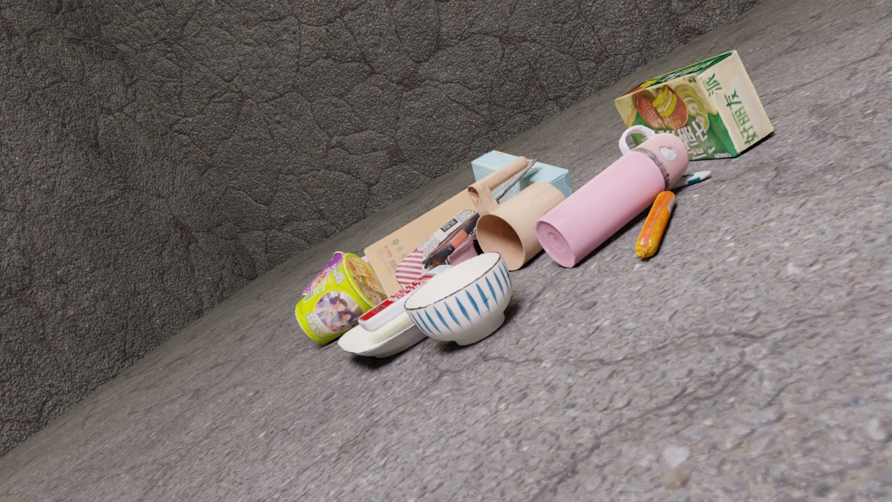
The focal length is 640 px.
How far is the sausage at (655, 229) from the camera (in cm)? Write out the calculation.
Edge pixels: (669, 190), (641, 259)
Physical size across the line of sight ≈ 7.7 cm
Size in pixels = √((669 − 641)² + (259 − 190)²) = 74 px
Depth = focal length × physical size ÷ size in pixels = 640 × 7.7 ÷ 74 = 66.6 cm
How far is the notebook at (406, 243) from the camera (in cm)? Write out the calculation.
Edge pixels: (372, 269), (474, 208)
Physical size across the line of sight ≈ 18.9 cm
Size in pixels = √((474 − 372)² + (269 − 208)²) = 119 px
Depth = focal length × physical size ÷ size in pixels = 640 × 18.9 ÷ 119 = 101.6 cm
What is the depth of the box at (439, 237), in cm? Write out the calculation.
Edge pixels: (397, 281), (470, 209)
Physical size across the line of sight ≈ 15.1 cm
Size in pixels = √((470 − 397)² + (281 − 209)²) = 103 px
Depth = focal length × physical size ÷ size in pixels = 640 × 15.1 ÷ 103 = 93.8 cm
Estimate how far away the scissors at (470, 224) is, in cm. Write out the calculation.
Edge pixels: (528, 159), (426, 269)
Physical size across the line of sight ≈ 21.1 cm
Size in pixels = √((528 − 426)² + (269 − 159)²) = 150 px
Depth = focal length × physical size ÷ size in pixels = 640 × 21.1 ÷ 150 = 90.0 cm
